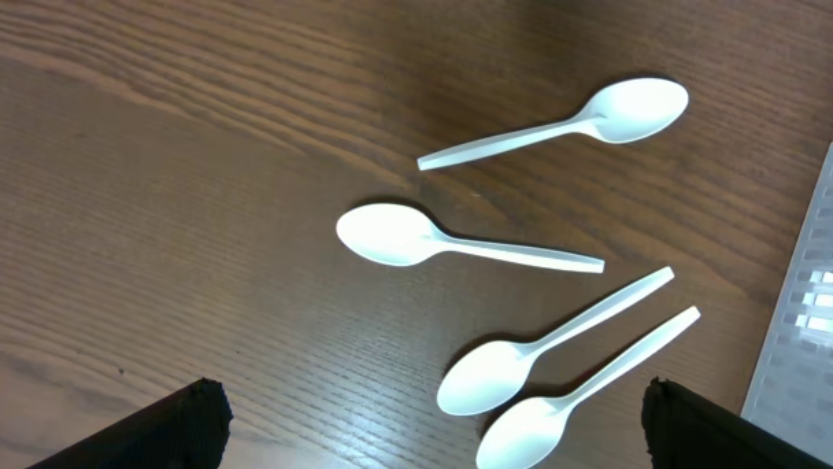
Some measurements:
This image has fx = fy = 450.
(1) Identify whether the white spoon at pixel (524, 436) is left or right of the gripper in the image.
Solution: right
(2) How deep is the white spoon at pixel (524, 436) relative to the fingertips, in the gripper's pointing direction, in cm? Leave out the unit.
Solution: 12.6
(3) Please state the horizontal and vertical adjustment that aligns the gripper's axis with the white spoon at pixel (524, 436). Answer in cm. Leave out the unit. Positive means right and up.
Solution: [5.9, -15.6]
